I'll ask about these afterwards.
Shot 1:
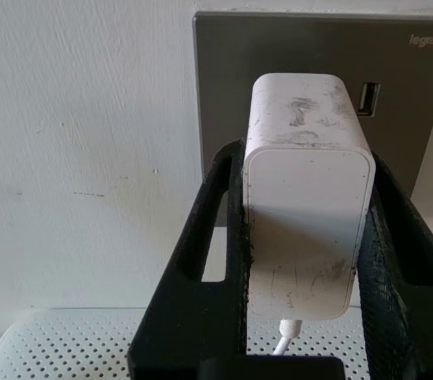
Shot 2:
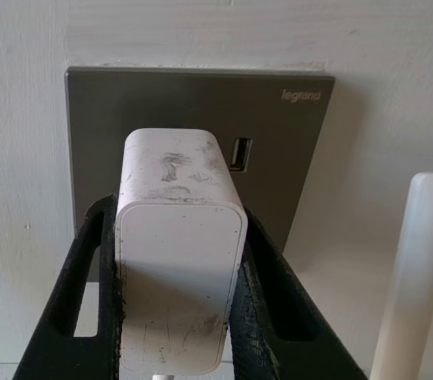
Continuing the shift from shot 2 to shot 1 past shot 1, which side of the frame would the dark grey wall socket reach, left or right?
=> right
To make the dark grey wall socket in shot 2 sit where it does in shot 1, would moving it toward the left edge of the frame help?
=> no
